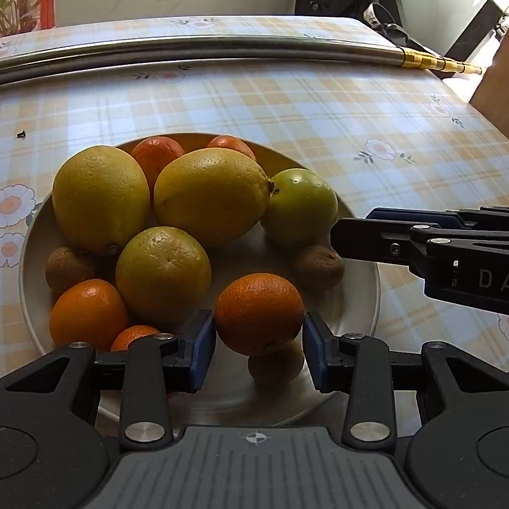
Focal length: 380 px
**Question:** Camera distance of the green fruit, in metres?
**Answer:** ~0.213m

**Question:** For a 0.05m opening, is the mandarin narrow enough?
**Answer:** yes

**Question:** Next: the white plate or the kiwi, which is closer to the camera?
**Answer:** the kiwi

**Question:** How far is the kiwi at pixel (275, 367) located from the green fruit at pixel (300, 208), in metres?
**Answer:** ~0.093m

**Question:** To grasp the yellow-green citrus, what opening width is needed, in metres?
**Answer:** ~0.043m

